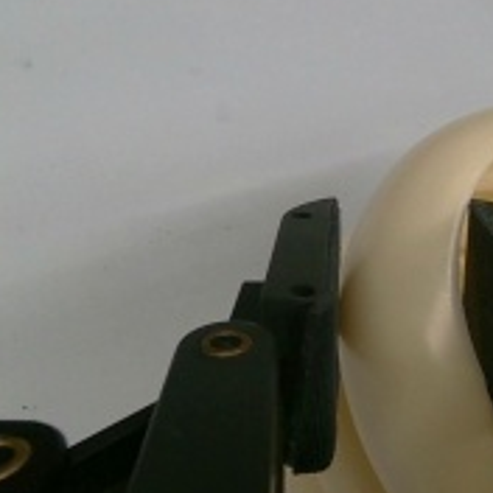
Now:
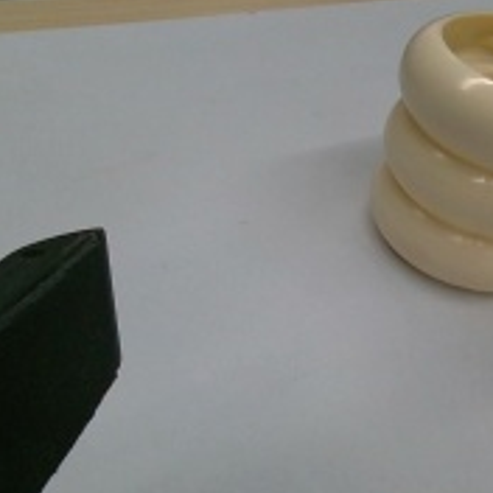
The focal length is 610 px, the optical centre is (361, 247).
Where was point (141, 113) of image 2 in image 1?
out of view
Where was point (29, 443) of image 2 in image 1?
on the gripper
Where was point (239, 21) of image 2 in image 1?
out of view
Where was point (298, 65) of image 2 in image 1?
out of view
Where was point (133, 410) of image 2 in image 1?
out of view
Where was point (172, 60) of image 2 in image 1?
out of view
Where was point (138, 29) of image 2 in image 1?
out of view
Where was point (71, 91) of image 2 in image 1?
out of view
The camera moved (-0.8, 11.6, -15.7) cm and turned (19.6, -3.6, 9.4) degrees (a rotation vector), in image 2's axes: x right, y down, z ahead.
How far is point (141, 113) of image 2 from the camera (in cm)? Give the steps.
In image 1: out of view, so can't triangulate
Depth by eye ≈ 34.4 cm
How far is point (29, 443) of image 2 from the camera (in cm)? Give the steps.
In image 1: it moves with the camera, so can't triangulate
Depth by eye ≈ 7.0 cm
